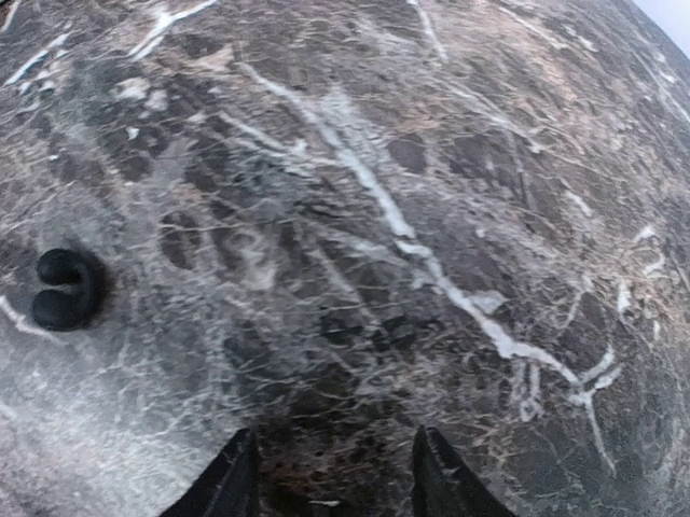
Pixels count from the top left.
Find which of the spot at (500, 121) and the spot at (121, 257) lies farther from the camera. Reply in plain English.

In this photo, of the spot at (500, 121) and the spot at (121, 257), the more distant one is the spot at (500, 121).

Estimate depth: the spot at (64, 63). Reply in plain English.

The distance between the lens and the spot at (64, 63) is 12.0 cm.

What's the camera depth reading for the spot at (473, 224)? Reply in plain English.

The spot at (473, 224) appears at a camera distance of 12.5 cm.

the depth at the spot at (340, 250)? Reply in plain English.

Measured from the camera, the spot at (340, 250) is 11.6 cm away.

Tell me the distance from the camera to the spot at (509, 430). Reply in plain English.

The spot at (509, 430) appears at a camera distance of 10.9 cm.

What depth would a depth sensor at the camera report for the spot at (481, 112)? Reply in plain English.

The spot at (481, 112) appears at a camera distance of 13.8 cm.

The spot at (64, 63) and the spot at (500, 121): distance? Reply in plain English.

The spot at (64, 63) and the spot at (500, 121) sit about 19.7 cm from each other.

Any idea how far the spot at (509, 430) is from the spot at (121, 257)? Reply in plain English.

The real-world distance between the spot at (509, 430) and the spot at (121, 257) is approximately 14.2 cm.

